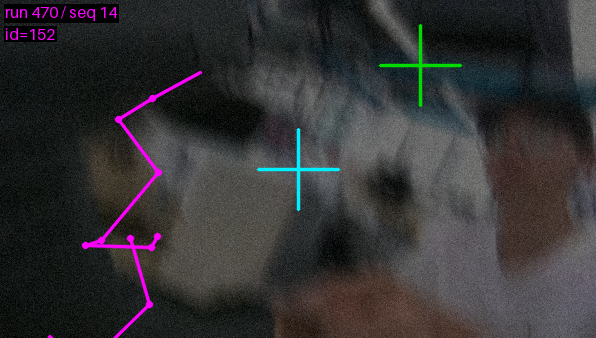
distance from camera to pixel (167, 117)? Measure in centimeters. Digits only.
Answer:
53.6
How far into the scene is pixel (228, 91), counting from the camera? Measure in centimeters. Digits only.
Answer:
56.1
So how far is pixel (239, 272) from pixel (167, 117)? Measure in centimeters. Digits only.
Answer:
30.1
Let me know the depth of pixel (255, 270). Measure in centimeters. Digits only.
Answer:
56.0
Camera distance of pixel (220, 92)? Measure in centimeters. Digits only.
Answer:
55.4
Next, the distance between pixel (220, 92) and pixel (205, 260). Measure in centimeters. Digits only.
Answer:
29.3
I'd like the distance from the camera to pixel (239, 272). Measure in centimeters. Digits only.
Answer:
53.7
